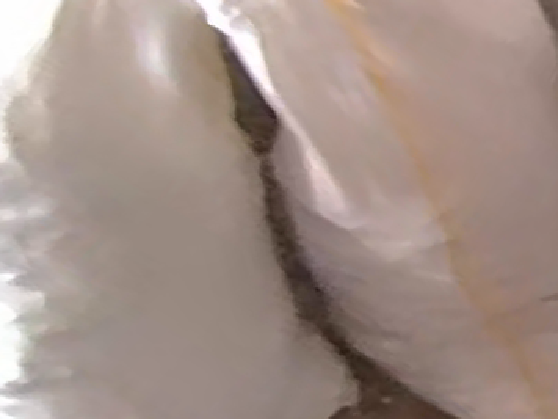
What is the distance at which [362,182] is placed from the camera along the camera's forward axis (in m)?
0.726

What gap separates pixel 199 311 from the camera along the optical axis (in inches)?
32.11

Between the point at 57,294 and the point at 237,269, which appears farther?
the point at 237,269

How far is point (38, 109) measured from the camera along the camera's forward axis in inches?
27.54

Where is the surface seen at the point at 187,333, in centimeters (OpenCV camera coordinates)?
(-6.4, 9.2, 81.1)

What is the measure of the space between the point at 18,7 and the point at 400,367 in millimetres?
459

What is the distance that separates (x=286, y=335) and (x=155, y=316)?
0.464ft

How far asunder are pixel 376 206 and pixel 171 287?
0.163 m

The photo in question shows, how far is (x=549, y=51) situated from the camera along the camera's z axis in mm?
759

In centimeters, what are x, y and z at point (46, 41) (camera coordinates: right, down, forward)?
(-13.8, -10.4, 67.5)

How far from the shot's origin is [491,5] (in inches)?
28.00

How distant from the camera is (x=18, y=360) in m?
0.756

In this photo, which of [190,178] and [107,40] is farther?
[190,178]

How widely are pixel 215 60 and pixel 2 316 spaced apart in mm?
229

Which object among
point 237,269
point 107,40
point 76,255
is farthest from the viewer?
point 237,269

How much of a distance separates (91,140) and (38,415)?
7.72 inches

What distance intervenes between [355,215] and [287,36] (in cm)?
16.8

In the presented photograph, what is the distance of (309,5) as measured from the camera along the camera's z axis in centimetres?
63.6

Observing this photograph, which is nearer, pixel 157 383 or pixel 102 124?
pixel 102 124

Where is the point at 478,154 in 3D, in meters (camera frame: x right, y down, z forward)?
(0.147, -0.040, 0.749)

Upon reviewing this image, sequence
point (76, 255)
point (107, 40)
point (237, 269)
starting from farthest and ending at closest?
1. point (237, 269)
2. point (76, 255)
3. point (107, 40)

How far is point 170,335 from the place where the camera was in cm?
80.1

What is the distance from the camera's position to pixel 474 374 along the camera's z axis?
90.9 centimetres
